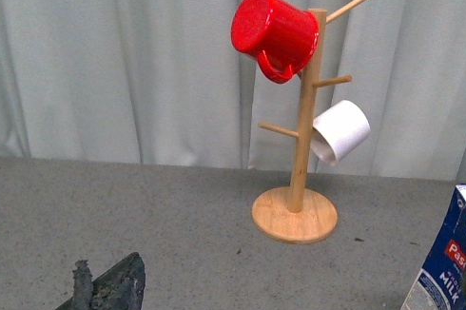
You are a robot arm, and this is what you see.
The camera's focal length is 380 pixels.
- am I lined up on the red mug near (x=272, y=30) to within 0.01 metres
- no
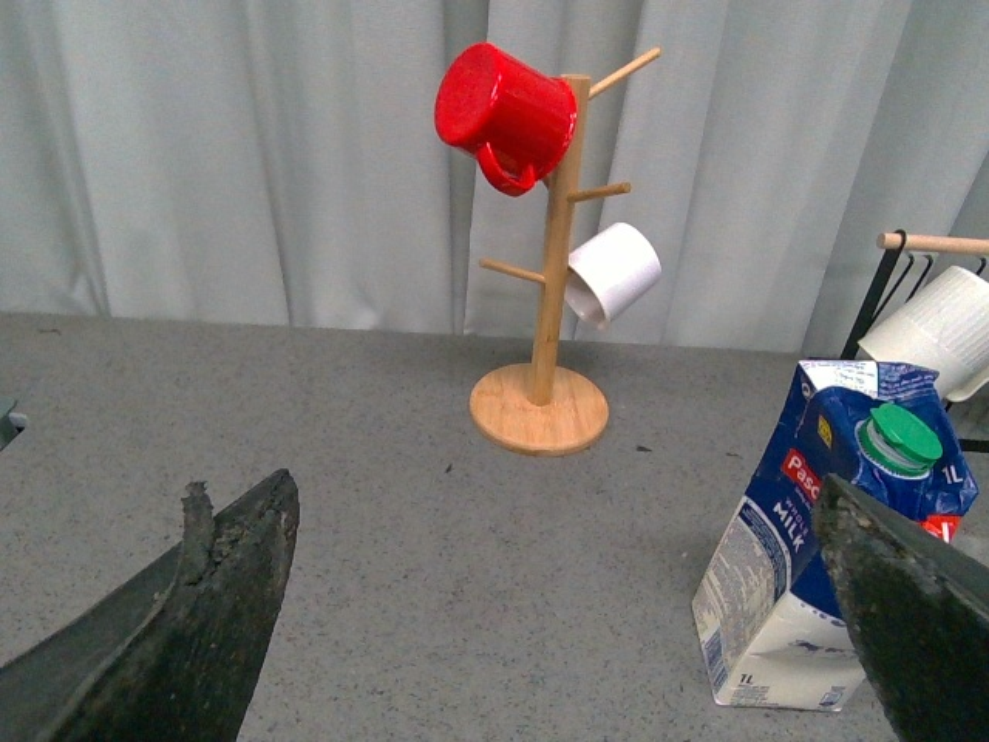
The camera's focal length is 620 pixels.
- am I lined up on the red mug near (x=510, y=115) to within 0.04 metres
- yes
